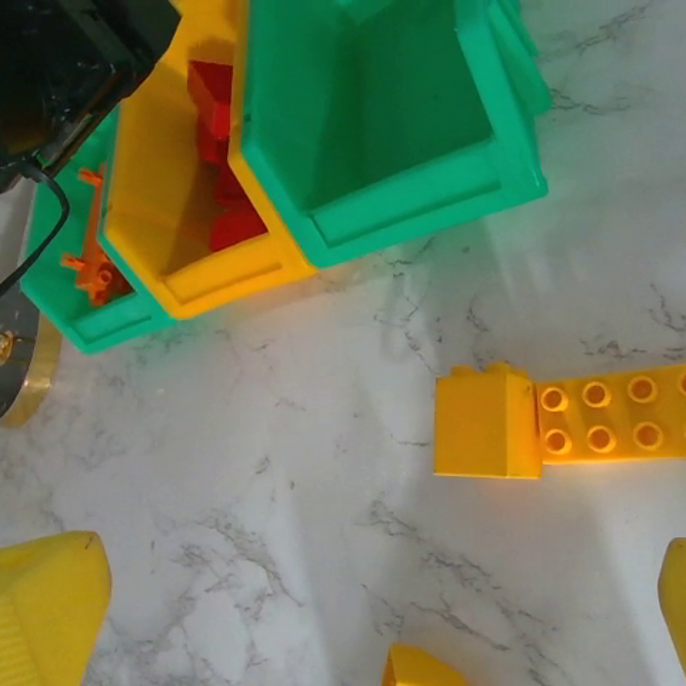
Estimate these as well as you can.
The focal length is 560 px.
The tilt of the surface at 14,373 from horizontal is 2°.
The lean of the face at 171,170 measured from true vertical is 2°.
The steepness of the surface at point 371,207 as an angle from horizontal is 50°.
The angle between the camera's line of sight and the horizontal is 47°.
